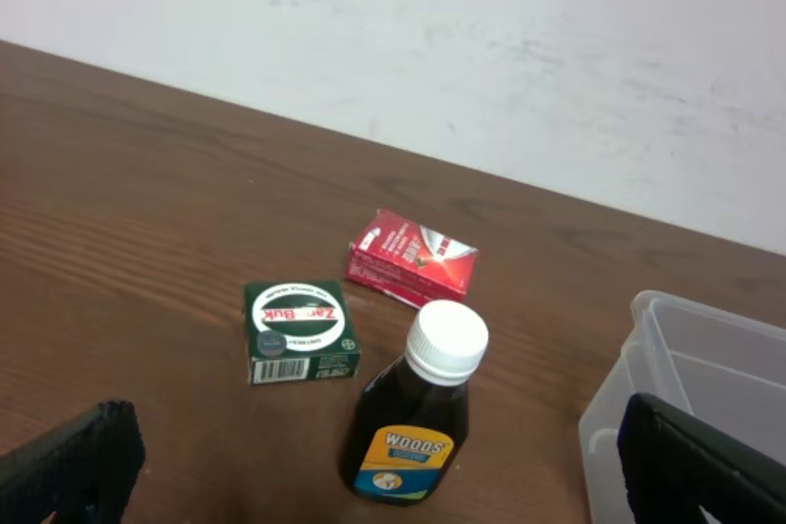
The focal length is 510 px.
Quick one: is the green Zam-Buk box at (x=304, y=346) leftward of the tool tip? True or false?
true

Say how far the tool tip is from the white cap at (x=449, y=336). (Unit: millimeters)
105 millimeters

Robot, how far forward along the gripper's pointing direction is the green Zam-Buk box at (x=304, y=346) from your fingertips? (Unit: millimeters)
162 millimeters

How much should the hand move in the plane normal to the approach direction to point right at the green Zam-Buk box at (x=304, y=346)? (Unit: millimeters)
left: 36 millimeters / down: 106 millimeters

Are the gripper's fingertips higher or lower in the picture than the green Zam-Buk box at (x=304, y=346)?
lower

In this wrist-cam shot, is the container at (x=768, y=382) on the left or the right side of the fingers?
right

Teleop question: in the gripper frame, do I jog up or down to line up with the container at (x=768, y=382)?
down

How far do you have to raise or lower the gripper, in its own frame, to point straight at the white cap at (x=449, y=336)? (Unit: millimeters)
down: 45 millimeters

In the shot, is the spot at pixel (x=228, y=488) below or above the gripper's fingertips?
below

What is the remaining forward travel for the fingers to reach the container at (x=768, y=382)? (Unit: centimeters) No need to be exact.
16 centimeters

